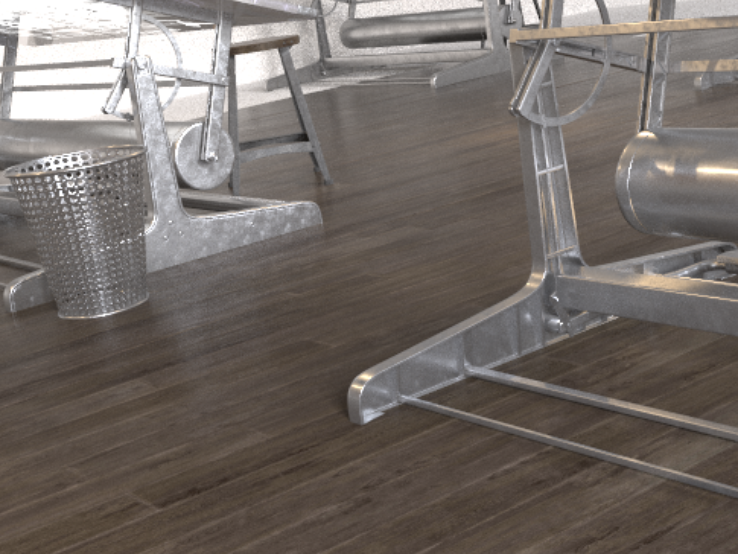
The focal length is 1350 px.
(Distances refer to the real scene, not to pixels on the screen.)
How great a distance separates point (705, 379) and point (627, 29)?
1.89ft

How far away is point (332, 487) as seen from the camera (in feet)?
6.52

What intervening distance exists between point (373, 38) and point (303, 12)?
4.94 m

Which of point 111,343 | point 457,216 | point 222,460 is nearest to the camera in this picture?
point 222,460

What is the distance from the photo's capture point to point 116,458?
2.25 m

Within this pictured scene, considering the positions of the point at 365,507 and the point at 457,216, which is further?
the point at 457,216

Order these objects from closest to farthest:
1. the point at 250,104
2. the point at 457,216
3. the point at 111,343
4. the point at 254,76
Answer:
the point at 111,343 → the point at 457,216 → the point at 250,104 → the point at 254,76

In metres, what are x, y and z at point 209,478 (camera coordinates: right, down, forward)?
(-0.25, 0.31, 2.10)

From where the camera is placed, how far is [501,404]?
2222mm

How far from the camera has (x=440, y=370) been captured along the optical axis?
2.35 m

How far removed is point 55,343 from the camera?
3077 mm

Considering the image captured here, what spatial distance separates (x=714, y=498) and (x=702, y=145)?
0.76 meters

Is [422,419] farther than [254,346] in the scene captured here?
No

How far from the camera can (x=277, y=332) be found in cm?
287

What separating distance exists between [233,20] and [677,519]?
2609mm

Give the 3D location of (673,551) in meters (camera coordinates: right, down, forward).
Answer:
(0.36, 0.33, 1.63)

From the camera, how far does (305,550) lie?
70.7 inches

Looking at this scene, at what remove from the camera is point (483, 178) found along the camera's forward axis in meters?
4.31

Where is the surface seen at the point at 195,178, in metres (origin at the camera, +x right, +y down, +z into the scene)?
(-0.49, -0.28, 3.83)

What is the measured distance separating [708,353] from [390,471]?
0.64 metres

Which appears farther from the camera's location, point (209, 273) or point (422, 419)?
point (209, 273)

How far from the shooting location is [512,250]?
329cm

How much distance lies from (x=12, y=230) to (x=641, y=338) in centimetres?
288
